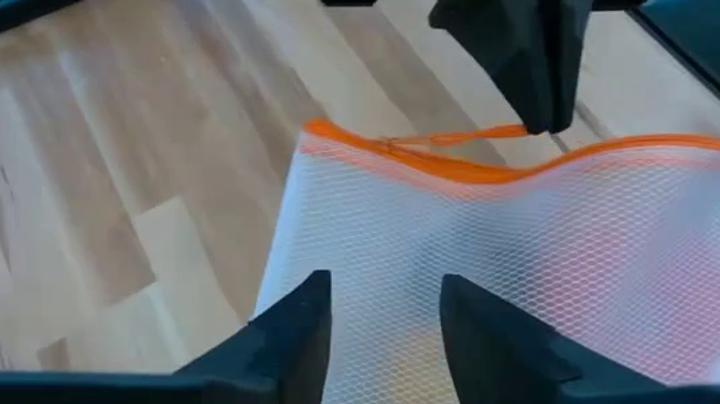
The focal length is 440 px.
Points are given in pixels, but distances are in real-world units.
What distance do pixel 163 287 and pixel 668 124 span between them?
1.317 ft

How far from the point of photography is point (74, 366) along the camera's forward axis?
0.892 feet

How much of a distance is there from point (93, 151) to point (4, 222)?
8.0cm

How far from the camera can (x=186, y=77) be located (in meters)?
0.36

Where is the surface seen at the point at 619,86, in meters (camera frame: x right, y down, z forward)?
(0.212, -0.094, 0.364)

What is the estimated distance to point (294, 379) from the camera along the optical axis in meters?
0.06

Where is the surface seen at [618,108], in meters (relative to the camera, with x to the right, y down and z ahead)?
(0.207, -0.075, 0.357)

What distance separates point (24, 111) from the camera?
1.134 feet

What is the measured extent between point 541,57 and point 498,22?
0.03 metres

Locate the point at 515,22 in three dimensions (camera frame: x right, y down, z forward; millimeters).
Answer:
(66, -76, 189)

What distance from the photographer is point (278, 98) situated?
354 mm

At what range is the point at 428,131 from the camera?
1.132ft

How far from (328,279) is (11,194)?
13.38 inches

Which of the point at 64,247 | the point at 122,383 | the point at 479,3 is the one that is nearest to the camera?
the point at 122,383

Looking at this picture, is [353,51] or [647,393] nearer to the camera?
[647,393]

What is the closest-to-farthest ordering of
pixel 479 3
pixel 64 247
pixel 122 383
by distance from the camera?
pixel 122 383
pixel 479 3
pixel 64 247

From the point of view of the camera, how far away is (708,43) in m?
0.38

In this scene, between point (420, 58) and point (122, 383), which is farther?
point (420, 58)

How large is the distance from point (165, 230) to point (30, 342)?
11.1 cm

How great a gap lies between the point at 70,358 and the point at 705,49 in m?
0.55

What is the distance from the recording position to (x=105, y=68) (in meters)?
0.36

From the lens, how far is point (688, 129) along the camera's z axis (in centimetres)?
35.0

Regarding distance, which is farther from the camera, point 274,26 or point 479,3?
point 274,26
